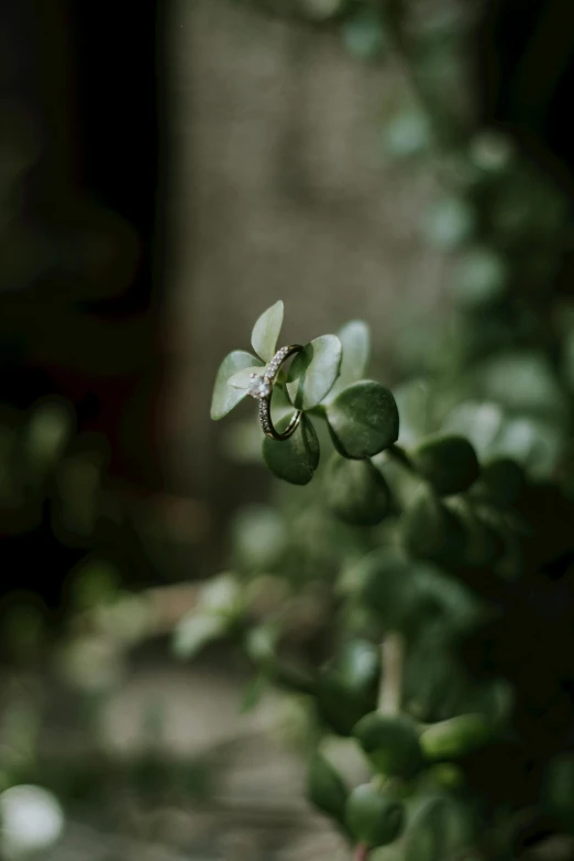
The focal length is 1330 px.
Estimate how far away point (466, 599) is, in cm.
34.9
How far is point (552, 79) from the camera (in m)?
0.453
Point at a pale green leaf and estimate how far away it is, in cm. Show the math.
Position in the image: (315, 372)
Edges: (297, 407), (333, 335)
Apparent size = sqrt((333 - 297)^2 + (407 - 335)^2) = 80 px
True size ≈ 1.6 cm
Distance from the camera = focal length * true size / apparent size = 1330 * 1.6 / 80 = 26.6 cm
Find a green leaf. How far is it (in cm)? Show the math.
Position in the image: (431, 529)
Edges: (415, 497), (449, 560)
Apparent size = sqrt((449 - 415)^2 + (560 - 497)^2) = 72 px
True size ≈ 1.7 cm
Distance from the camera = focal length * true size / apparent size = 1330 * 1.7 / 72 = 31.4 cm
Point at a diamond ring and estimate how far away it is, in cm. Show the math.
Position in the image: (266, 393)
Edges: (272, 439), (277, 350)
Apparent size = sqrt((277 - 272)^2 + (439 - 350)^2) = 89 px
True size ≈ 1.8 cm
Distance from the camera = focal length * true size / apparent size = 1330 * 1.8 / 89 = 26.9 cm
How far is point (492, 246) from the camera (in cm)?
43.7
